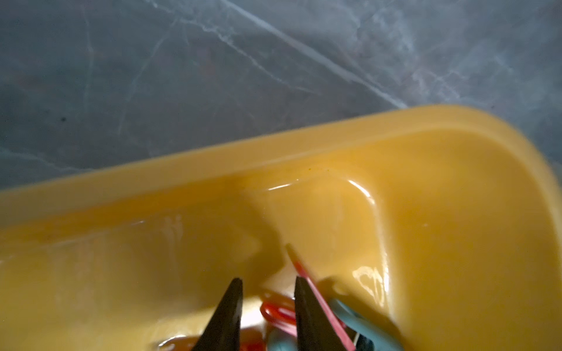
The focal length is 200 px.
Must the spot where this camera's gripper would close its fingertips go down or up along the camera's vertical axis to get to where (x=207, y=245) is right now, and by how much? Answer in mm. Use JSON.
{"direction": "up", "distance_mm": 17}

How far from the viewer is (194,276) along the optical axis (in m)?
0.100

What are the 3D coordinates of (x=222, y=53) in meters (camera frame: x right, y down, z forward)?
(-0.026, -0.060, 0.102)

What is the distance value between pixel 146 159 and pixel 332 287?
0.388 ft

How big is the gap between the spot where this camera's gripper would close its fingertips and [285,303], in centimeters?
1.9

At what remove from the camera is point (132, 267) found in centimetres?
9.5

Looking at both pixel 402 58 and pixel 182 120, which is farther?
pixel 402 58

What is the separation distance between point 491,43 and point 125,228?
248 mm

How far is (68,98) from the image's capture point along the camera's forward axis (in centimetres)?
9.0

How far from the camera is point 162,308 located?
98 mm

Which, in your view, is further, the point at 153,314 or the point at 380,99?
the point at 380,99

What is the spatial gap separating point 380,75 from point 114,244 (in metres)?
0.168

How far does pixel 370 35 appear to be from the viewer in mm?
117

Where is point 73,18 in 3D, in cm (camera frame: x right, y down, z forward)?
(-9.1, -6.8, 9.0)

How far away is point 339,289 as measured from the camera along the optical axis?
0.368 ft

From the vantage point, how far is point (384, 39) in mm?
119

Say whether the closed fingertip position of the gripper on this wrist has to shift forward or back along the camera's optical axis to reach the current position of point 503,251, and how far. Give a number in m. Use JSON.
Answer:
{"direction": "back", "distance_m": 0.029}

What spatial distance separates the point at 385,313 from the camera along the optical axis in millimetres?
118

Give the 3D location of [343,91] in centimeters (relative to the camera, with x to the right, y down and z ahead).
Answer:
(4.2, -4.7, 11.5)

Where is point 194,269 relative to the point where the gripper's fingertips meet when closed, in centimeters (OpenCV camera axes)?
(-4.0, -0.6, 0.5)

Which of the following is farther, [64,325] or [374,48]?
[374,48]

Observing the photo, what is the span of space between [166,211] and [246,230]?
4.0 cm

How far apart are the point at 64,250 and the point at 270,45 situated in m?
0.137

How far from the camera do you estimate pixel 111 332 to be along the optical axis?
0.309ft

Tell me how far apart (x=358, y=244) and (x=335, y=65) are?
9.8 centimetres
